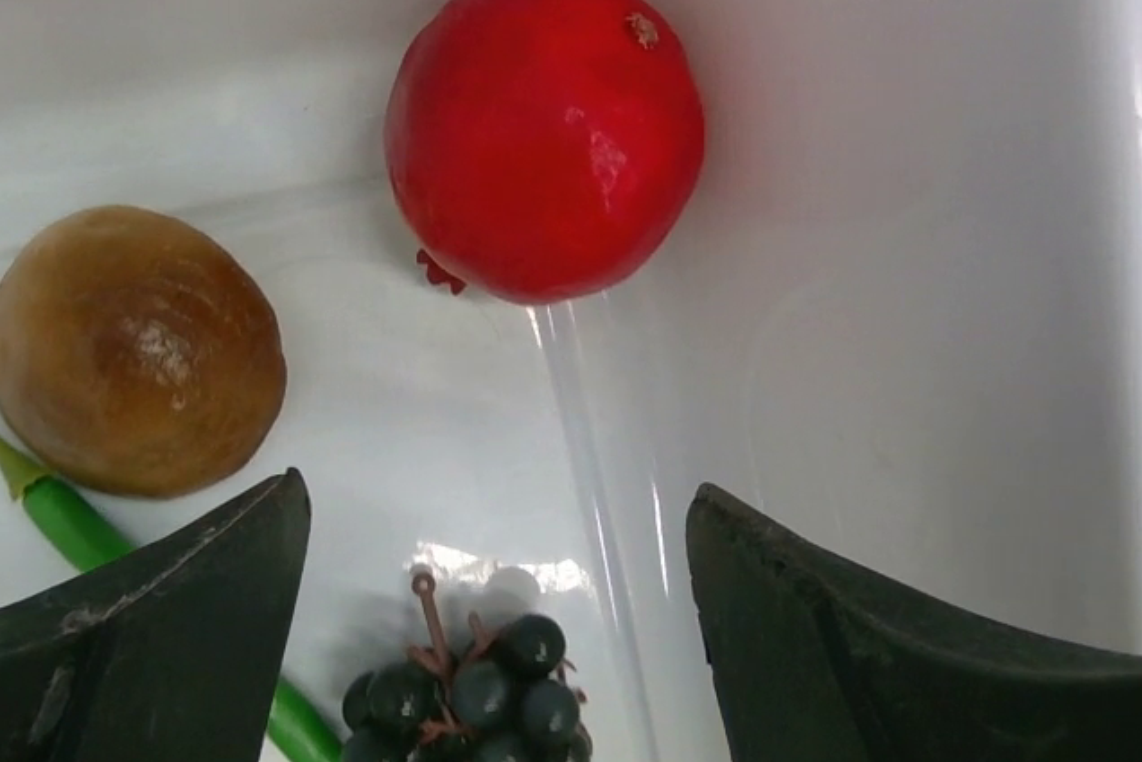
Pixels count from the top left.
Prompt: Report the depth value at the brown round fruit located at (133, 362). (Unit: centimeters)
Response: 18.5 cm

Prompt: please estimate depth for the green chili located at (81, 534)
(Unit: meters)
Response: 0.209 m

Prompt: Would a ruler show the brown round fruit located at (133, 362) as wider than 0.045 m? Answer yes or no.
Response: yes

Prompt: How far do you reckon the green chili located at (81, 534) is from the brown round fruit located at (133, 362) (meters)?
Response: 0.057 m

